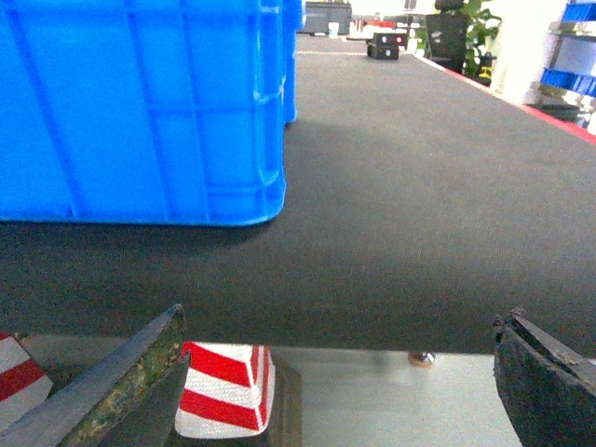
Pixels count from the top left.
Is the blue crate seen at (137,120) higher or lower than the gripper's aim point in the wrist camera, and by what distance in meters? Tell me briefly. A correction of 0.015 m up.
which way to nudge the arm for the blue crate seen at (137,120), left or right
Tell me briefly. Left, judging by the image.
how far forward along the gripper's axis is the blue crate seen at (137,120) relative to the finger tips
(Unit: meters) Tell me briefly. Roughly 0.151 m.
